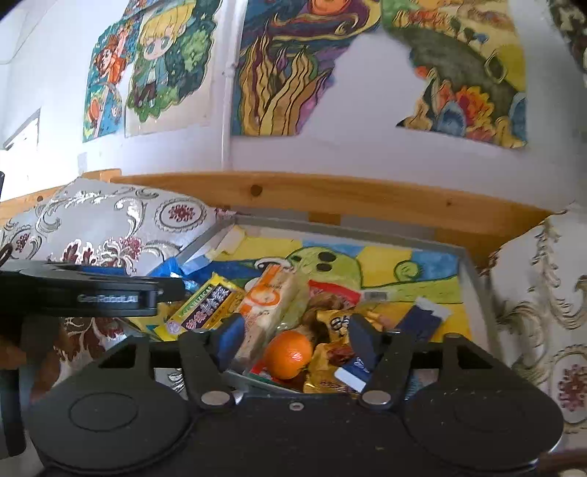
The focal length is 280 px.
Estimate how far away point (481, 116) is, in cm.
33.1
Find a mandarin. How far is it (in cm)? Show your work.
Location: (288, 354)
Endpoints: (272, 339), (303, 370)
Size in pixels = sqrt((303 - 272)^2 + (370 - 339)^2) = 44 px
Actual size ≈ 3.1 cm
Depth = focal length * actual size / size in pixels = 280 * 3.1 / 44 = 19.7 cm
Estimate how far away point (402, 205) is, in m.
0.356
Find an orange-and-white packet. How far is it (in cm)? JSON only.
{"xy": [264, 305], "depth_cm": 24.3}
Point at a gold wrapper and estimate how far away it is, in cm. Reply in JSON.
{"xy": [330, 330], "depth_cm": 21.7}
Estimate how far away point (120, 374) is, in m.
0.056
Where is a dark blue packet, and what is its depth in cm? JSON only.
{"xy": [422, 323], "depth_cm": 22.7}
